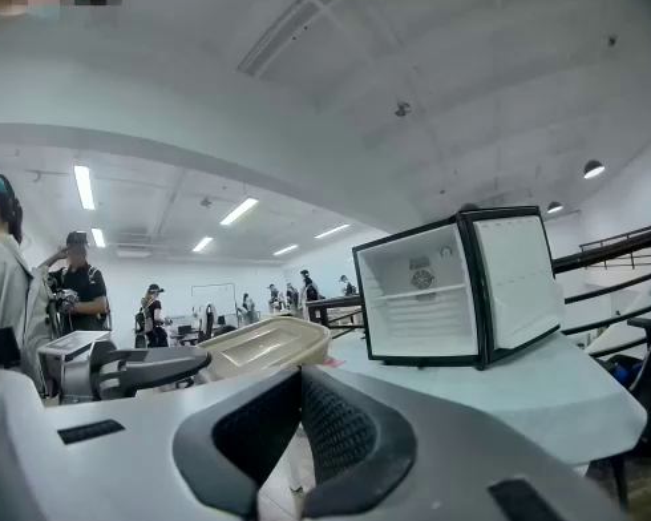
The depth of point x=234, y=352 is 0.20 m.
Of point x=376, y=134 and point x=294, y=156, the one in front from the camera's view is point x=294, y=156.
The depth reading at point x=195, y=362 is 0.14 m.
